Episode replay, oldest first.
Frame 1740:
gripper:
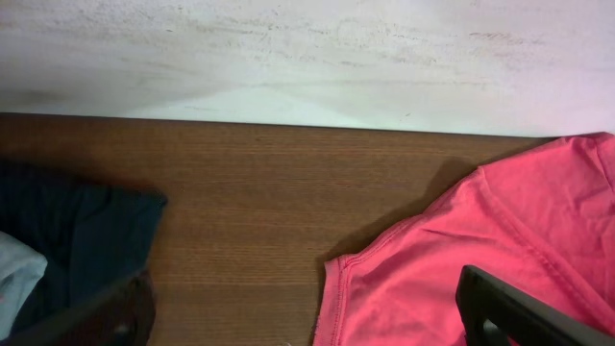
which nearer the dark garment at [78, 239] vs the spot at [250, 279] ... the dark garment at [78, 239]
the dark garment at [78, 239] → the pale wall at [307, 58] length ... 0.199 m
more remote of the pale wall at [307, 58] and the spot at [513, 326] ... the pale wall at [307, 58]
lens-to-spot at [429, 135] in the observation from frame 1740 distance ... 0.327 m
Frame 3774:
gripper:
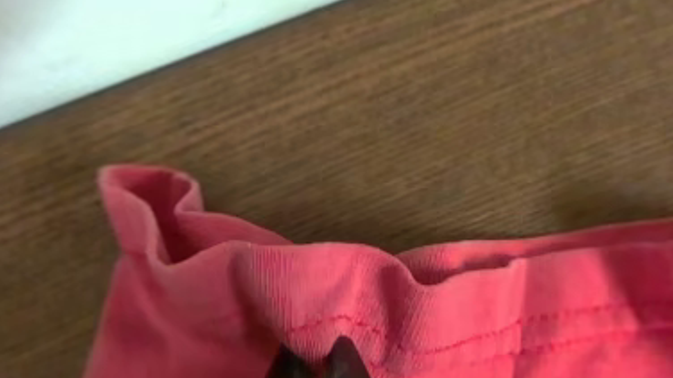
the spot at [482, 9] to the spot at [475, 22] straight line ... 0.004 m
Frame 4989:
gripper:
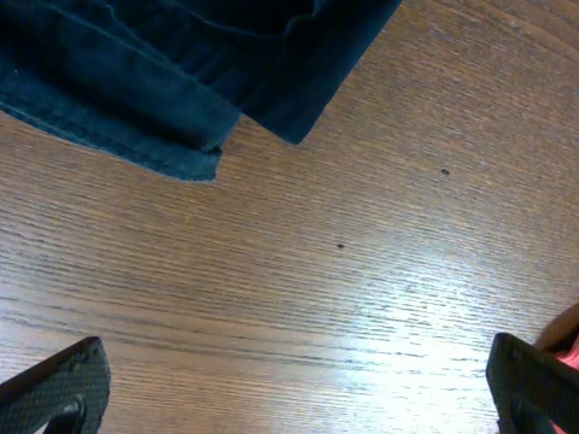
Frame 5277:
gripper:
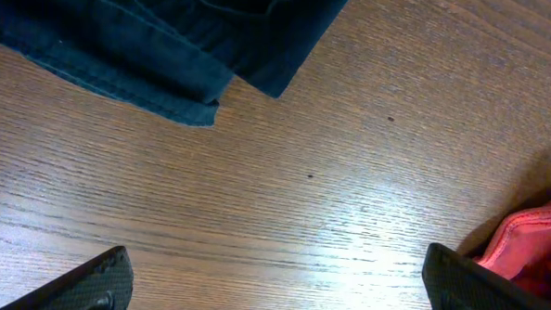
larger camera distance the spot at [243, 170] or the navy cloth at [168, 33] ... the spot at [243, 170]
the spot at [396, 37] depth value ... 0.144 m
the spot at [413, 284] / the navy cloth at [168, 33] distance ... 0.223 m
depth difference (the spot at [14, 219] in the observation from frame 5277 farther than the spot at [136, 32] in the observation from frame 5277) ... 0.053 m
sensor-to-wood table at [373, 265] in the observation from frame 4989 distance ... 0.173 m
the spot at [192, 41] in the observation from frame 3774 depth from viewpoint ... 0.143 m
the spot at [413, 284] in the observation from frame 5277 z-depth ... 0.215 m
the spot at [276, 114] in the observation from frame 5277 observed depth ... 0.151 m
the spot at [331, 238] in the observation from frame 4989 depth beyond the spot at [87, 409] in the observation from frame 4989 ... 0.077 m
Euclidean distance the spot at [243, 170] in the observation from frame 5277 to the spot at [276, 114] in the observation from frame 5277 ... 0.035 m
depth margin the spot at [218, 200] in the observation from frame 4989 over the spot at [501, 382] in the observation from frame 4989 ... 0.064 m
